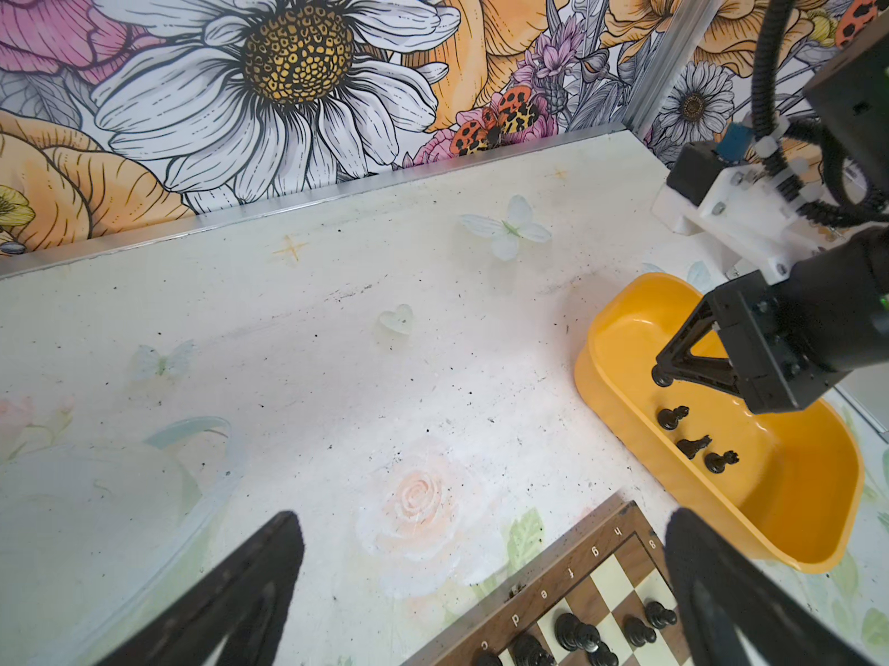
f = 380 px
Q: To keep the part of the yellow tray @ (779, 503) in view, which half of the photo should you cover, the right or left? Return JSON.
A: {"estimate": "left"}
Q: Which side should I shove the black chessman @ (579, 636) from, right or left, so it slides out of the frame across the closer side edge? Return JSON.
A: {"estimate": "left"}
